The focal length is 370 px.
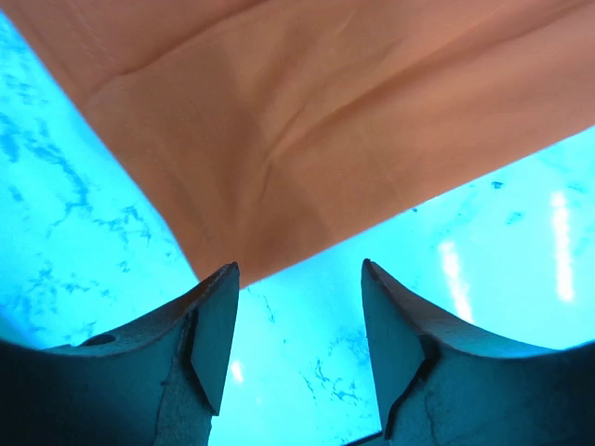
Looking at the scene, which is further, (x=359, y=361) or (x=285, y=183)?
(x=359, y=361)

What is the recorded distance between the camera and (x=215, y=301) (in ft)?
0.354

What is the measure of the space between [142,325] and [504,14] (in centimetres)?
17.4

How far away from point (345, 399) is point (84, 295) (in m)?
0.176

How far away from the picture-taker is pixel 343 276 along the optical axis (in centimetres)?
20.0

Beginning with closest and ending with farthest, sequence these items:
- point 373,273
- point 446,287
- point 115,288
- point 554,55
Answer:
point 373,273, point 554,55, point 115,288, point 446,287

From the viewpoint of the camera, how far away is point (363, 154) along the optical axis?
168mm

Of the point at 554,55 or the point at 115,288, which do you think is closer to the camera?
the point at 554,55

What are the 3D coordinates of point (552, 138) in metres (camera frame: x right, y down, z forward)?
(0.123, -0.042, 0.178)

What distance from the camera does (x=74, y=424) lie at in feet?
0.160

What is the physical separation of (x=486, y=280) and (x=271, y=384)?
148 mm

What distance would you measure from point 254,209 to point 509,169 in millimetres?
130

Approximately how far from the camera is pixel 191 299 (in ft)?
0.333

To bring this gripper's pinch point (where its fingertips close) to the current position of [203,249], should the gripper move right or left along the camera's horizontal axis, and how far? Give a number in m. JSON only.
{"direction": "left", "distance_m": 0.048}

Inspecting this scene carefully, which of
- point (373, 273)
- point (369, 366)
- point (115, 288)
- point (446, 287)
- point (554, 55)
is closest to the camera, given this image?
point (373, 273)

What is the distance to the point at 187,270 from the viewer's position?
18.5cm

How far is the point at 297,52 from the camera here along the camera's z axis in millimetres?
145

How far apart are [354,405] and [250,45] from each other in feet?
0.767

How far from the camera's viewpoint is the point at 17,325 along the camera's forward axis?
0.613 ft

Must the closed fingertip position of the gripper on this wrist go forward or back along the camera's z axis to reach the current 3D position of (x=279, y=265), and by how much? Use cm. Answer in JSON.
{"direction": "forward", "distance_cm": 4.1}

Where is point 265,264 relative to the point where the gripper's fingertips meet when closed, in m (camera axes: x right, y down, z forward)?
(-0.018, 0.002, 0.039)

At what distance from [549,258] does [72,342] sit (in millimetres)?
276

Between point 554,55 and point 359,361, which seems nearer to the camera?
point 554,55

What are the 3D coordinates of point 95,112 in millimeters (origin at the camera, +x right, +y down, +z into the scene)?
(-84, -45, 146)

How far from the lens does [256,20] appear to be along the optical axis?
13.8 cm

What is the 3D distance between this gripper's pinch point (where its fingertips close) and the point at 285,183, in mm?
43

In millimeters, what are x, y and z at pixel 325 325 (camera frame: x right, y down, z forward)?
(14, 60, 215)
